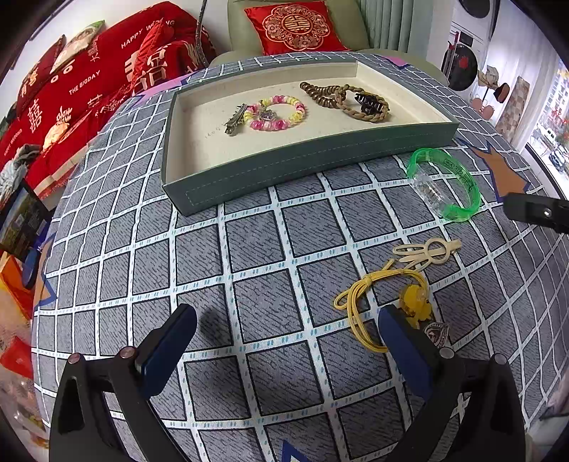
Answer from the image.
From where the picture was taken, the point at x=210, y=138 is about 20.1 centimetres away.
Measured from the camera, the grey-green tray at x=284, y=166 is 14.7 centimetres away.
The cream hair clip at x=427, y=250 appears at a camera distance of 12.2 centimetres.
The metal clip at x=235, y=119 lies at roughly 20.1 centimetres from the camera.
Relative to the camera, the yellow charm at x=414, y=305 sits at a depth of 10.3 centimetres.
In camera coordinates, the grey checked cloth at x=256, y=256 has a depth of 13.3 centimetres.
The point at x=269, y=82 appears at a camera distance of 26.6 centimetres.
